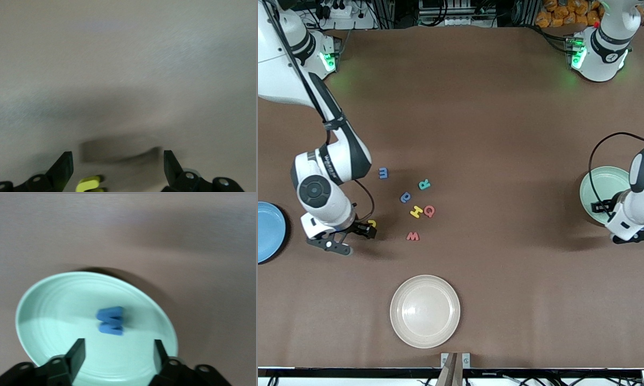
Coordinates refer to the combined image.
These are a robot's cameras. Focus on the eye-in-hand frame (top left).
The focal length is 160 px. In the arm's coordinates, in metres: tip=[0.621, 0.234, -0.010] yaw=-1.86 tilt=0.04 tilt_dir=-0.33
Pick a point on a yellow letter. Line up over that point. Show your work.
Yellow letter: pixel (89, 184)
Where the gripper would land: (118, 152)
Error right in the picture ≈ -0.029 m
Error up in the picture ≈ -0.028 m
Picture right, in the arm's axes = (cos(yaw), sin(yaw)) = (cos(-1.86), sin(-1.86)) = (-0.285, -0.958)
Picture up, in the arm's axes = (-sin(yaw), cos(yaw)) = (0.958, -0.285)
Move = error right * picture right + error up * picture up = -0.029 * (-0.285, -0.958) + (-0.028) * (0.958, -0.285) = (-0.019, 0.036) m
Target = tip + move = (0.621, 0.234) + (-0.019, 0.036) = (0.602, 0.270) m
Distance to move = sqrt((-0.019)^2 + 0.036^2) = 0.041 m
Lined up before moving (within 0.02 m)? 0.041 >= 0.02, so no
